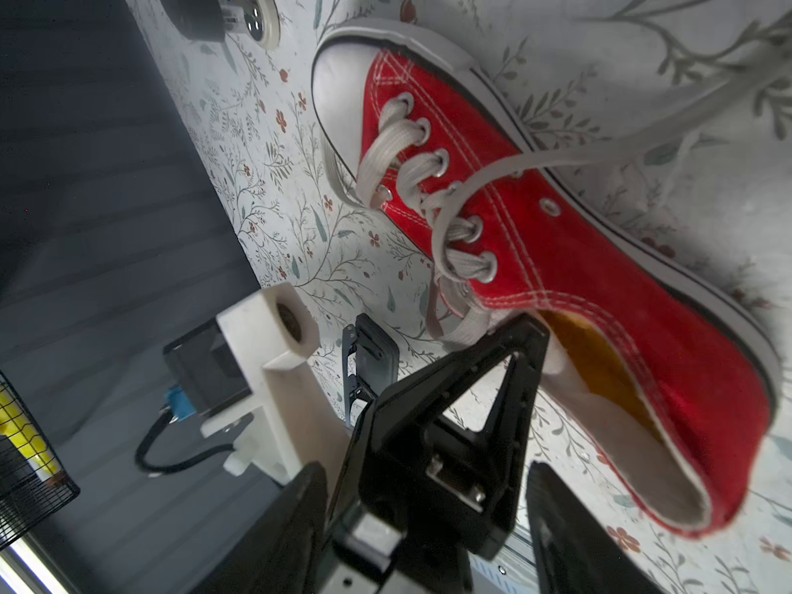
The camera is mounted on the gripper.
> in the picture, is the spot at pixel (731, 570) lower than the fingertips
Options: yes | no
yes
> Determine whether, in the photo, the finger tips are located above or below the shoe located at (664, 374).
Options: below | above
below
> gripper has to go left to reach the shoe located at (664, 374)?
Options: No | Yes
No
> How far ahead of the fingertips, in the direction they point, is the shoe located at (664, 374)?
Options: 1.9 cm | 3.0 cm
1.9 cm
